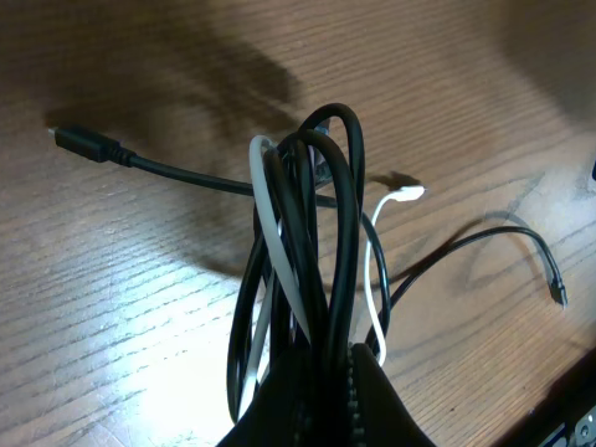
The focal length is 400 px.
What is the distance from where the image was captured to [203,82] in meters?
0.182

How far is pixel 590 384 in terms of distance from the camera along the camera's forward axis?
0.346 m

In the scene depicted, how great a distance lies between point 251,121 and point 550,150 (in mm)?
228

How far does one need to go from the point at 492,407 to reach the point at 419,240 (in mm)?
167

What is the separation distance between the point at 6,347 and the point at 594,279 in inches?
16.33

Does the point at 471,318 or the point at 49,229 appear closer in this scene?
the point at 49,229

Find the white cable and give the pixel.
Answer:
(261,198)

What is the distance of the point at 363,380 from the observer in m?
0.072

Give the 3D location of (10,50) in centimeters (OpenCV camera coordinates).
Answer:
(-10.4, -6.3, 15.5)

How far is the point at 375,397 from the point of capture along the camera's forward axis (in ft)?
0.213

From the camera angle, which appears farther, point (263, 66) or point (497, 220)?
point (497, 220)

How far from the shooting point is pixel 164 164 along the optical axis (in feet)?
0.588

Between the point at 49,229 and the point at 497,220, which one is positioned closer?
the point at 49,229

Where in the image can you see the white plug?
(407, 193)

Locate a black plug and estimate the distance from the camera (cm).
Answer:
(86, 142), 16.3 cm

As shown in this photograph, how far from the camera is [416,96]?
9.01 inches

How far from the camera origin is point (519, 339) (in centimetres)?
30.5

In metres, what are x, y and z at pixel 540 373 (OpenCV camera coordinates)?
(0.206, 0.127, 0.325)

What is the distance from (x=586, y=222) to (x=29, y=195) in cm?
37.9

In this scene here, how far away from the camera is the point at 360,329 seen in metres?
0.240

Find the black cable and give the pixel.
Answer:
(339, 174)
